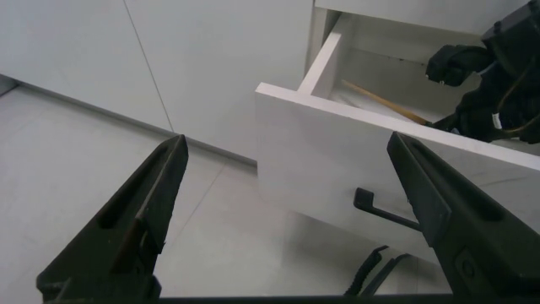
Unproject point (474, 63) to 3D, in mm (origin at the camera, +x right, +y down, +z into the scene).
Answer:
(232, -104, 301)

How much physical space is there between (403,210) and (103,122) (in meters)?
0.923

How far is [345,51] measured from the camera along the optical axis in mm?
510

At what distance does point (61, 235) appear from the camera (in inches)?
26.53

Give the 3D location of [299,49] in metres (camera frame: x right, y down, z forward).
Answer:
(0.055, -0.176, 0.450)

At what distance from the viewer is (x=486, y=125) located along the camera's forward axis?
30.4 centimetres

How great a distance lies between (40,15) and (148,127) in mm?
367

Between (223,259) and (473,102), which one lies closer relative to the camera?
(473,102)

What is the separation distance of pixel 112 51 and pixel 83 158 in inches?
14.46

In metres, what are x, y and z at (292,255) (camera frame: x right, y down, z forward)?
(0.060, 0.230, 0.642)

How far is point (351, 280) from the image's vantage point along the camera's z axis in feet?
1.990

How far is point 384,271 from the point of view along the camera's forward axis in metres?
0.596

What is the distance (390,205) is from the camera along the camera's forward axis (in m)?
0.314

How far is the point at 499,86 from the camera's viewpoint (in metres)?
0.286

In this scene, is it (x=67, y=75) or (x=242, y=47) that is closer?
(x=242, y=47)

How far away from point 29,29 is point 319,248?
0.884 metres

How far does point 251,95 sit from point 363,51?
10.75 inches

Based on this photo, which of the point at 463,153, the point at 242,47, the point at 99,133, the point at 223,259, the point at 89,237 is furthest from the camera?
the point at 99,133

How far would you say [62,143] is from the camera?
843 millimetres

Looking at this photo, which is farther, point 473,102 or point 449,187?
point 473,102

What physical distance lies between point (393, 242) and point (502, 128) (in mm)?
182

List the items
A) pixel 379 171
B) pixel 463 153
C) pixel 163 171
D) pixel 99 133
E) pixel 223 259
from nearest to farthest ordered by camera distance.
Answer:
pixel 163 171, pixel 463 153, pixel 379 171, pixel 223 259, pixel 99 133

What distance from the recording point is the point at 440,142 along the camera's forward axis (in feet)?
0.762
